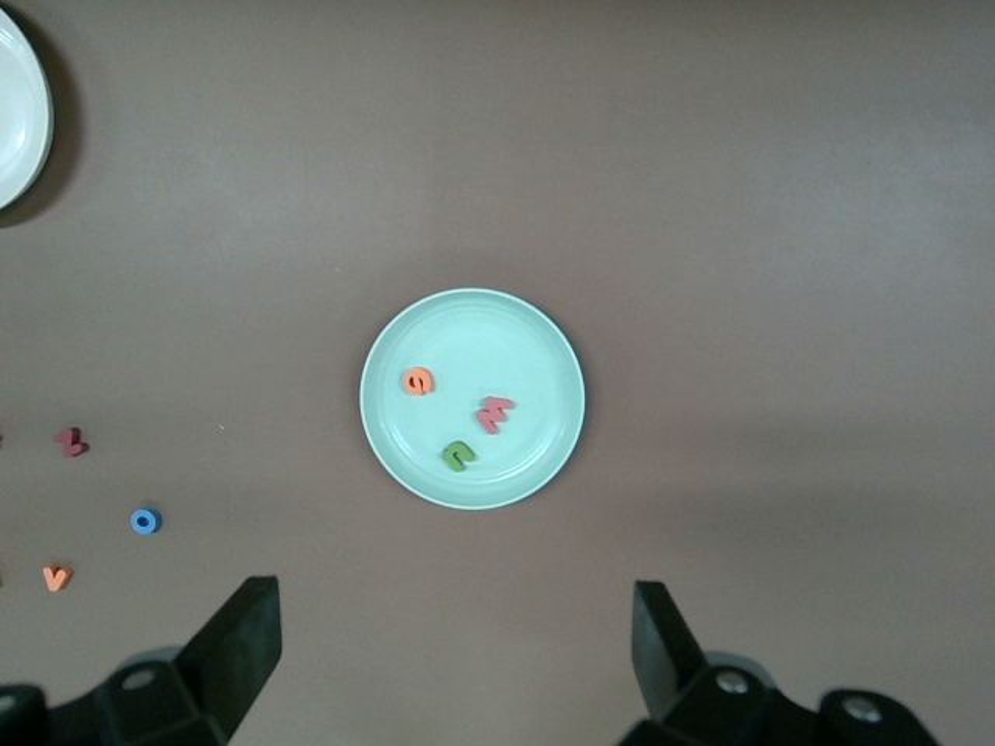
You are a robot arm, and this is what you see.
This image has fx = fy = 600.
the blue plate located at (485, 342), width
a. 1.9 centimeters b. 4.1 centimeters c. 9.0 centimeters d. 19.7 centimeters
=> d
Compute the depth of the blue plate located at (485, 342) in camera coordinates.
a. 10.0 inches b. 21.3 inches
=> b
